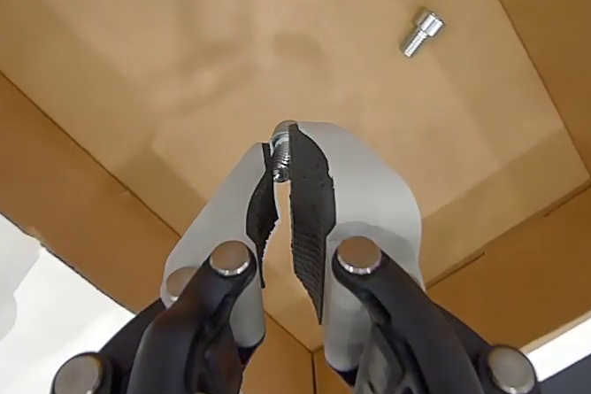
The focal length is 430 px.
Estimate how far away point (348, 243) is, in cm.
8.9
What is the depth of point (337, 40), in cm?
19.6
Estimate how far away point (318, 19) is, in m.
0.19
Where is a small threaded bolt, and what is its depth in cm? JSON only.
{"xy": [427, 24], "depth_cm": 18.6}
